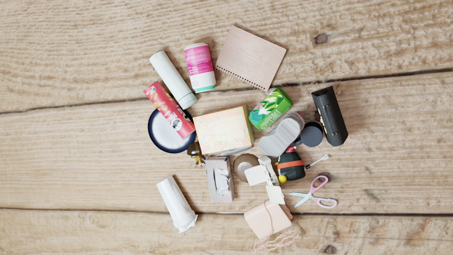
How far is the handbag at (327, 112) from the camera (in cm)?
101.7
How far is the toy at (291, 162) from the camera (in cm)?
114.3
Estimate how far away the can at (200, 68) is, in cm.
116.0
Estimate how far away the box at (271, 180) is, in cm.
111.5
